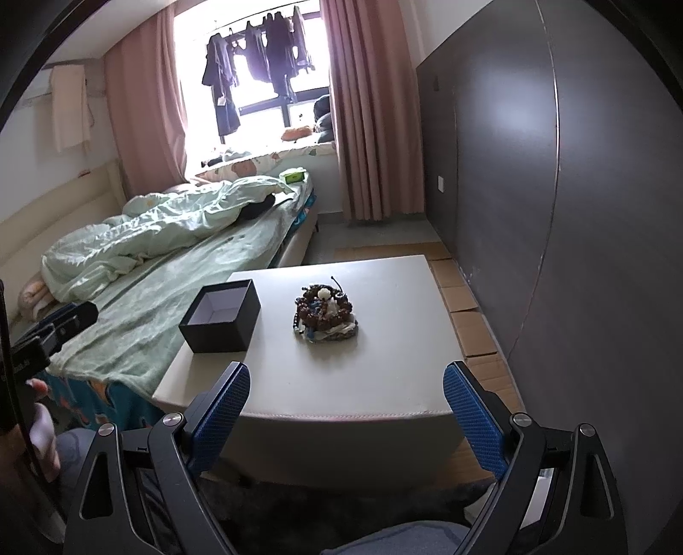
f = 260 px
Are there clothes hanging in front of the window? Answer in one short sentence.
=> Yes, dark clothes are hanging there.
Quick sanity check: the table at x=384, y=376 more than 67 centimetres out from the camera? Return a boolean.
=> false
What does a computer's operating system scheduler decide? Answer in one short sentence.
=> It decides which task runs on the processor and when.
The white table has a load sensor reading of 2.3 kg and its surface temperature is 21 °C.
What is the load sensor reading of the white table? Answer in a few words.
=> It reads 2.3 kg.
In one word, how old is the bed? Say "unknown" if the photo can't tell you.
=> Unknown
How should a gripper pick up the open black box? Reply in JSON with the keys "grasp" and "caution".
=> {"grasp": "pinch one of the side walls from above", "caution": "squeeze gently so the wall does not bend"}
